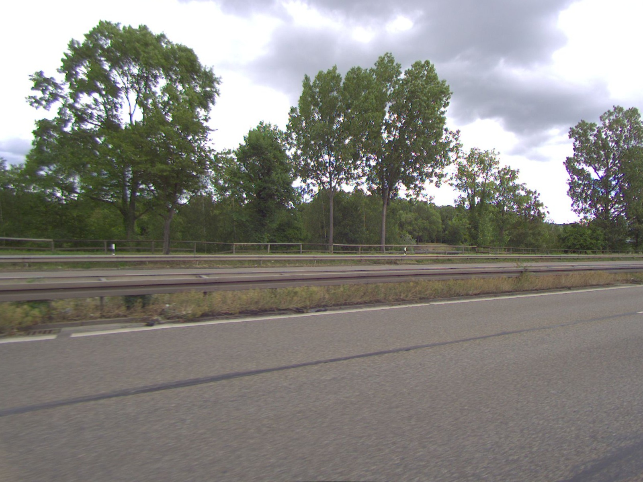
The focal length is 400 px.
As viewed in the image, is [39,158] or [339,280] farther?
[39,158]

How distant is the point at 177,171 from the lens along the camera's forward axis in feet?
71.9

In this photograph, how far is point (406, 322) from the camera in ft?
24.6

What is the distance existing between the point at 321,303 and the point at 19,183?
78.4 ft

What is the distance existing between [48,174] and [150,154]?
845cm

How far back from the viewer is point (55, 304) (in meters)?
7.48

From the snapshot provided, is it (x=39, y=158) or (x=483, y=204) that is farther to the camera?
(x=483, y=204)

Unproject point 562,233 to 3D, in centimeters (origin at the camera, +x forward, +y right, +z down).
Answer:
(6380, 3971, -118)

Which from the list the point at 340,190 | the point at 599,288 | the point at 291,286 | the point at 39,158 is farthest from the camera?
the point at 340,190

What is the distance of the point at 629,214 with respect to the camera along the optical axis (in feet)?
243

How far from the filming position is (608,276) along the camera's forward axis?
16.2 metres

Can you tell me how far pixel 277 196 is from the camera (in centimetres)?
3409

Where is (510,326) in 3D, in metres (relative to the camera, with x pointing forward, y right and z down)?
(7.05, 3.45, 1.50)

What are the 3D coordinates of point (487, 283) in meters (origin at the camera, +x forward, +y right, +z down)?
(12.53, 5.34, 1.32)

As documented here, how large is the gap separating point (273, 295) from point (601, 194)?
71204 mm

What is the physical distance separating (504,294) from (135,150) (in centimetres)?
1912

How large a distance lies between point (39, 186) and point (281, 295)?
22610mm

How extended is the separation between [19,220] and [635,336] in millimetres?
34264

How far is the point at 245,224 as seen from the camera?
32167 millimetres

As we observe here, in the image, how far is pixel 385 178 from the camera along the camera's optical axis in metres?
39.8

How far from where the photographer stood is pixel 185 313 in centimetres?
772

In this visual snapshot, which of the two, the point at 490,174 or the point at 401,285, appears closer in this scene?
the point at 401,285

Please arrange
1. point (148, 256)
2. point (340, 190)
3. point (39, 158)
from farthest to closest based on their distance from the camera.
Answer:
point (340, 190) → point (39, 158) → point (148, 256)
